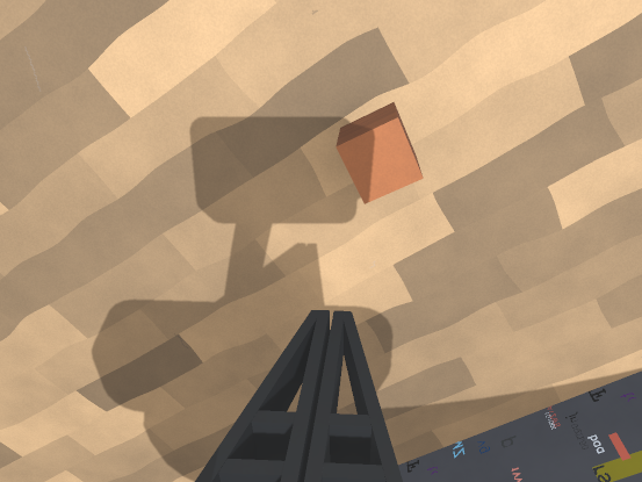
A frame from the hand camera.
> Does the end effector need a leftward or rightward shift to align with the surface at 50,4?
left
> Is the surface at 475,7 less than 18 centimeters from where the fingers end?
yes
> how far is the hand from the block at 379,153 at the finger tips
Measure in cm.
about 8.6 centimeters
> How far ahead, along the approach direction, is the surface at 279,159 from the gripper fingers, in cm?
about 11.3 centimeters
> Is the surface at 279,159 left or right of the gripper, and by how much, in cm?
3.4 centimeters to the left
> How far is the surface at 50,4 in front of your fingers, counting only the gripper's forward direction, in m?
about 0.112 meters
